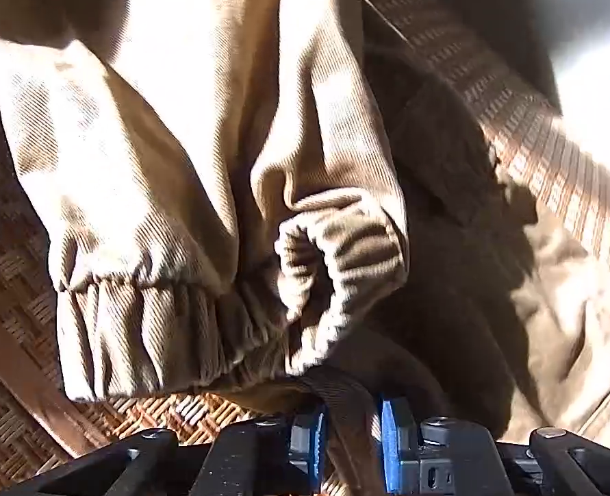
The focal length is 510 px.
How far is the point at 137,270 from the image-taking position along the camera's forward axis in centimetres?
10.2

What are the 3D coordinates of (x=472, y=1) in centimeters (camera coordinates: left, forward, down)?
(-16.5, 45.7, -25.3)

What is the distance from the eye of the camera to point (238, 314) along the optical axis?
11.6 centimetres

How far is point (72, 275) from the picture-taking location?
104 millimetres

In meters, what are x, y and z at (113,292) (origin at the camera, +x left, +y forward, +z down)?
(0.040, 0.102, 0.009)

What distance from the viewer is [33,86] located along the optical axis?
0.392 feet

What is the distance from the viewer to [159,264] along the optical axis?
0.336 ft

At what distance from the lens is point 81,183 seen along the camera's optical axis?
0.111 m

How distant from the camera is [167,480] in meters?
0.083

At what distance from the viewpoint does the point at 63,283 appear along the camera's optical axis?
0.104 meters

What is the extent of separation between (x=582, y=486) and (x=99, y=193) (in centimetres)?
11.1

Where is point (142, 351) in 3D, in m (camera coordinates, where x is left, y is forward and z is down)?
(0.035, 0.104, 0.022)

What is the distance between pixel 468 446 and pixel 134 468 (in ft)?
0.196

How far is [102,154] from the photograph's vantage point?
0.368 feet
